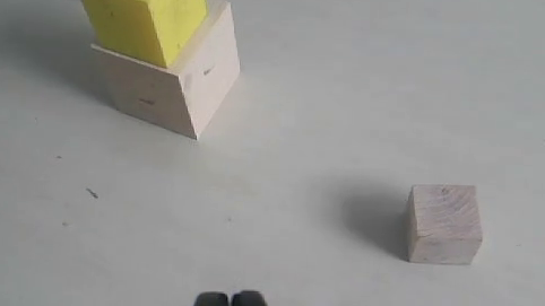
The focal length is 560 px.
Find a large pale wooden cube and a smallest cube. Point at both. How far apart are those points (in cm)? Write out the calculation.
Large pale wooden cube: at (178, 98), depth ≈ 42.3 cm
Smallest cube: at (444, 224), depth ≈ 35.0 cm
Offset across the image ≈ 19.4 cm
Depth offset = 42.3 − 35.0 = 7.3 cm
Total distance = √(offset across the image² + depth offset²) = √(19.4² + 7.3²) = 20.7 cm
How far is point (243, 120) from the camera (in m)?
0.468
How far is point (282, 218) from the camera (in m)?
0.415
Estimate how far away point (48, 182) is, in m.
0.464
